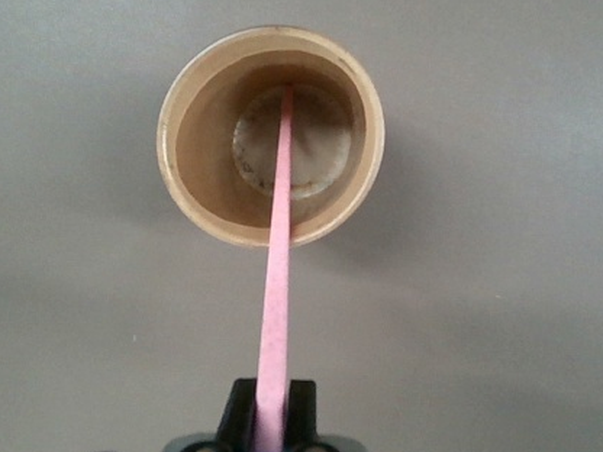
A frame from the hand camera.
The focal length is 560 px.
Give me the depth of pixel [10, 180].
33.6 cm.
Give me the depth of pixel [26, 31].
32.3 cm.
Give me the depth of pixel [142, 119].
32.7 cm.
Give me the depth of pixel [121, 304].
34.4 cm.
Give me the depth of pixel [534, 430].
34.4 cm.
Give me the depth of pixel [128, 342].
34.7 cm.
